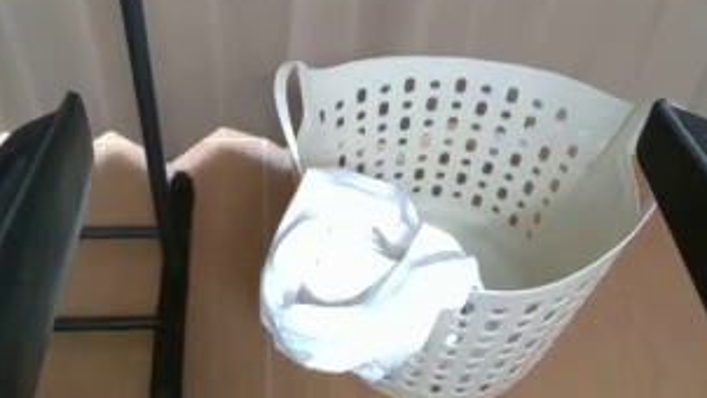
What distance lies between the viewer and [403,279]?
74.8 cm

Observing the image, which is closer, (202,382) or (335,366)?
(335,366)

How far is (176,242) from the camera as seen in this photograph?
1071 millimetres

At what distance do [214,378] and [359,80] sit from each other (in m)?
0.456

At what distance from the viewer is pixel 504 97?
1081 mm

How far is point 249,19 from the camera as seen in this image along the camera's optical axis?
3.810 ft

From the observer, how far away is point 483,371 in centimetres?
93.5

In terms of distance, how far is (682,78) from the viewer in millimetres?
1373

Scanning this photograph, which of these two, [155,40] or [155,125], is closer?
[155,125]

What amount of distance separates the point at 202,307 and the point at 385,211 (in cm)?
43.4

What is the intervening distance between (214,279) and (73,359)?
9.30 inches

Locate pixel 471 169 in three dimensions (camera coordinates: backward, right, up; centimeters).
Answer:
(-117.1, 18.0, 4.5)

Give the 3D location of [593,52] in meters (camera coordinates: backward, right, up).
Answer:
(-1.295, 0.407, 0.250)

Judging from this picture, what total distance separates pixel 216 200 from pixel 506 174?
483 mm

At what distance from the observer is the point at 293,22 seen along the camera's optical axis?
1154 mm

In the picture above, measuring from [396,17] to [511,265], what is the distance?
0.424 metres

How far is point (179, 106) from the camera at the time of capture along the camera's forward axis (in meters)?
1.257

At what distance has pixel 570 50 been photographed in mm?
1284

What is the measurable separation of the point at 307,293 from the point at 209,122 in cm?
64.4

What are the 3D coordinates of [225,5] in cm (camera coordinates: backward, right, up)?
(-114.9, -19.9, 30.0)
